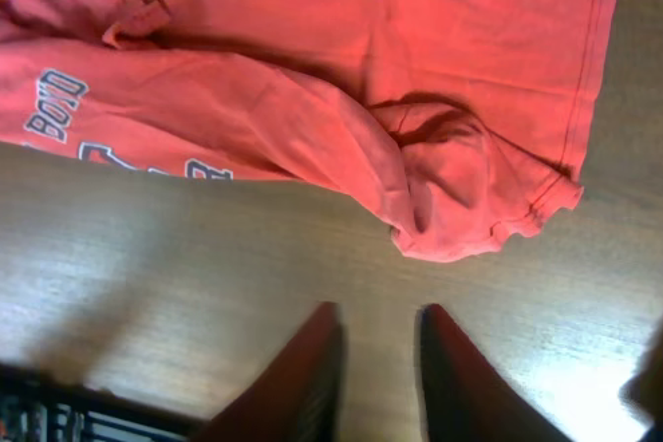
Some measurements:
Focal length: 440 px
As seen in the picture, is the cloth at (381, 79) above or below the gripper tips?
above
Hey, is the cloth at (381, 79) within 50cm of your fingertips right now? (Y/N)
Y
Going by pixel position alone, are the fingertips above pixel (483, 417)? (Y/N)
Y
